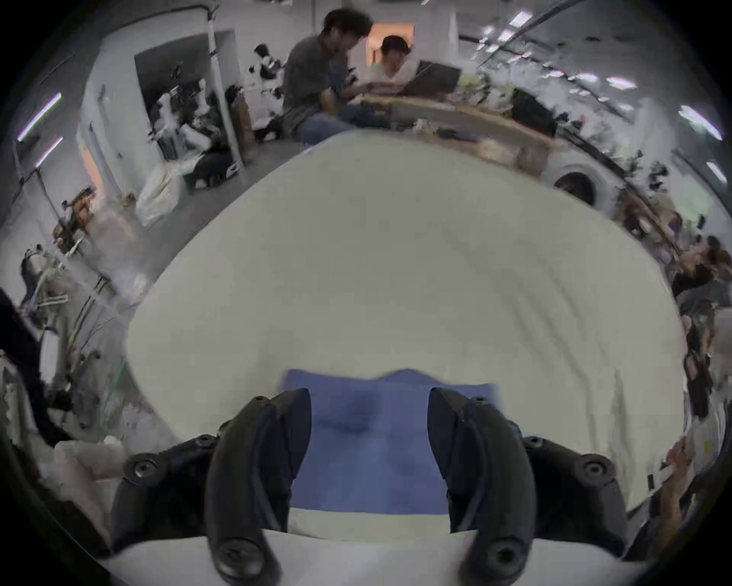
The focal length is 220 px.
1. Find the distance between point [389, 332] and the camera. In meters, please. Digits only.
0.25
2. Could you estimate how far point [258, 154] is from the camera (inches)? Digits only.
95
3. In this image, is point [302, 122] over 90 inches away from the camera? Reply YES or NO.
NO
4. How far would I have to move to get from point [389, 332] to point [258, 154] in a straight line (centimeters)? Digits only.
334
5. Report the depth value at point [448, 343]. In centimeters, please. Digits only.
25
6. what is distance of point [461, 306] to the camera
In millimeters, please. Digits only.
275
